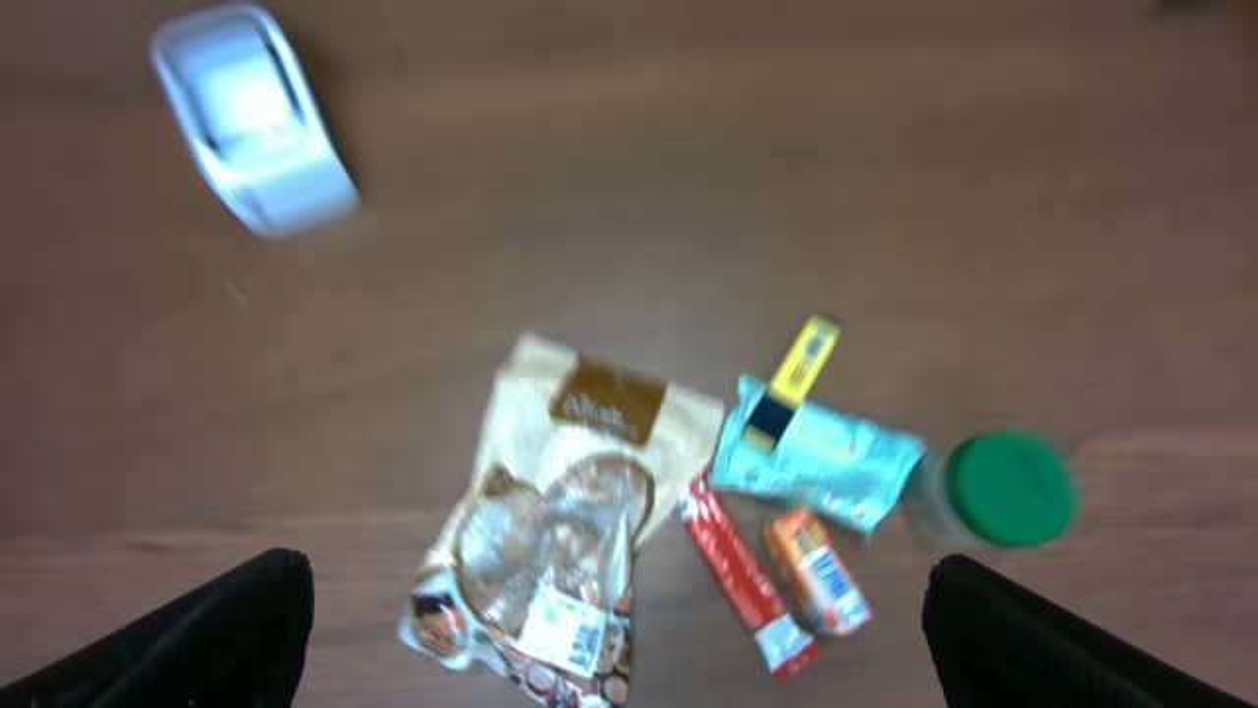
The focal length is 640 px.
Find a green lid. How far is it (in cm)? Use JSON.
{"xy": [1011, 484], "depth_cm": 35.5}
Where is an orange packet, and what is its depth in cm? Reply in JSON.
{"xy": [822, 587], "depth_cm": 36.9}
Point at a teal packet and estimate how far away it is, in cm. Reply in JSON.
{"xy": [836, 469], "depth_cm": 41.9}
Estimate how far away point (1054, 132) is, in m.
0.520
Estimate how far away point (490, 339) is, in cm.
47.7
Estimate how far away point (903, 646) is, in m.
0.406
